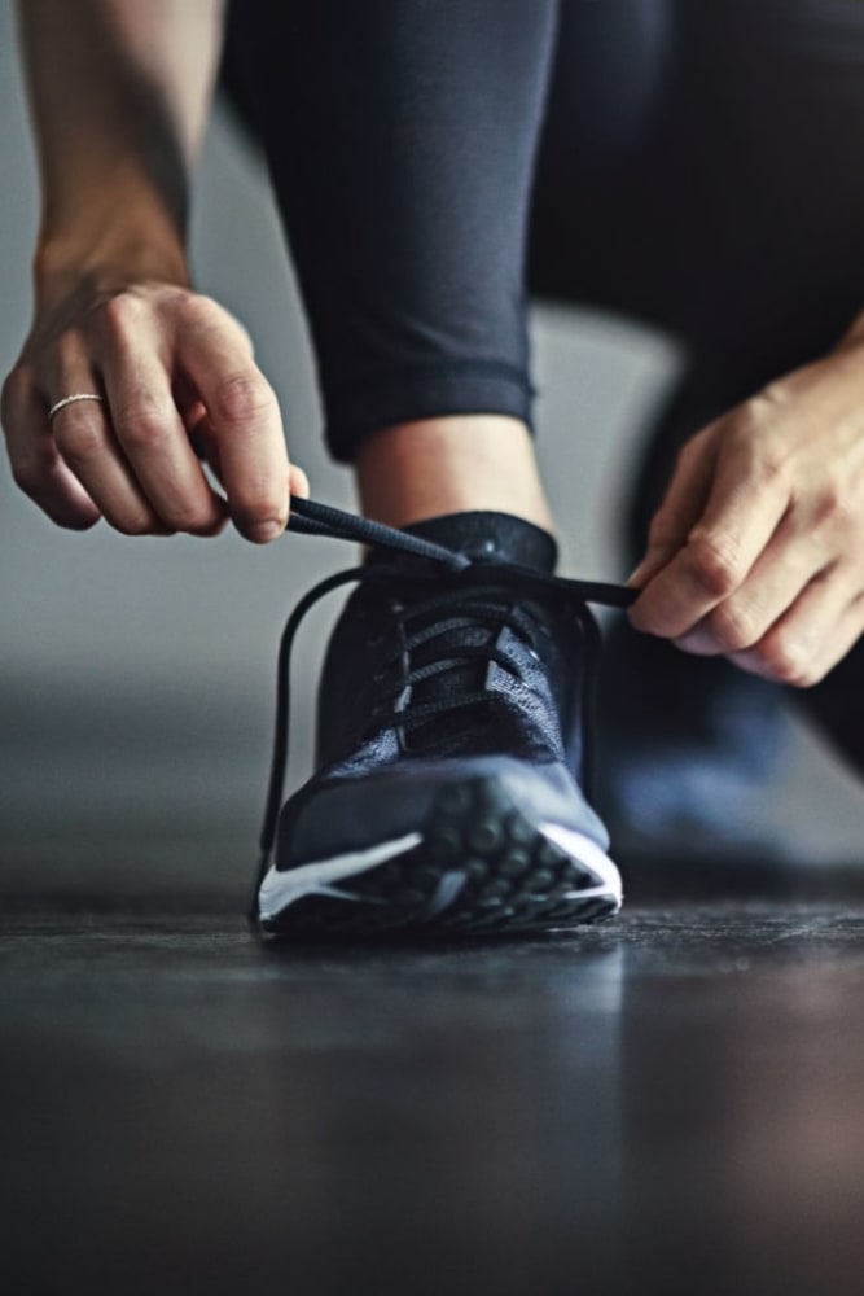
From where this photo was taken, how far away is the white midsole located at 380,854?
I'd say 579 mm.
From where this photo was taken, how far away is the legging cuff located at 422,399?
I'd say 723 mm.
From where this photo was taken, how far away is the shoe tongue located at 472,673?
I'd say 667 mm.
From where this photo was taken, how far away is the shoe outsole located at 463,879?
I'd say 578 mm.
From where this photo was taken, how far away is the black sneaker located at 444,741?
I'd say 632 mm.
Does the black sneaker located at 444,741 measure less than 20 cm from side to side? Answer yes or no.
yes
